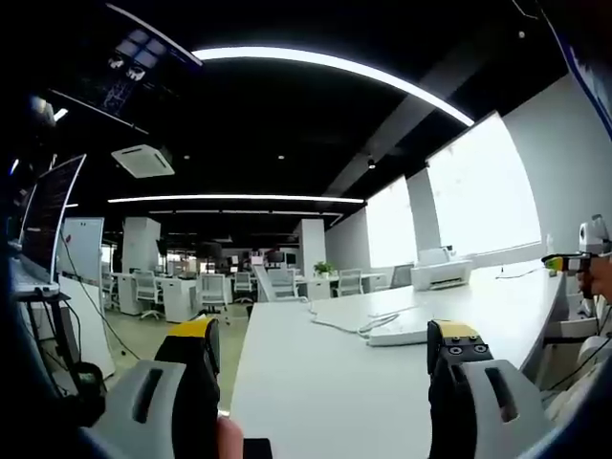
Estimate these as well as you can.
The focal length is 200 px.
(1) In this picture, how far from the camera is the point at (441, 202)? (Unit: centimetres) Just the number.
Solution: 290.4
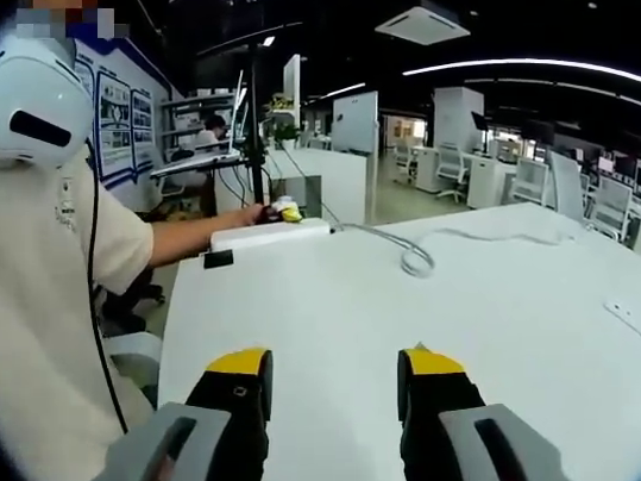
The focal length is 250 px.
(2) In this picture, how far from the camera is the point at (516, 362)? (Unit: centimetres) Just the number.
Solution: 16.7
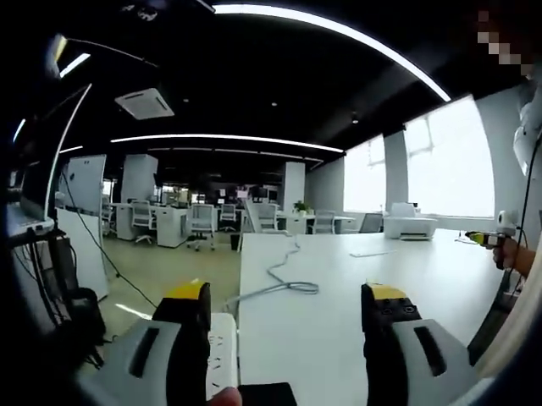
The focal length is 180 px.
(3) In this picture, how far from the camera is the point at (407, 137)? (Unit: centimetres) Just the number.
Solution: 264.0
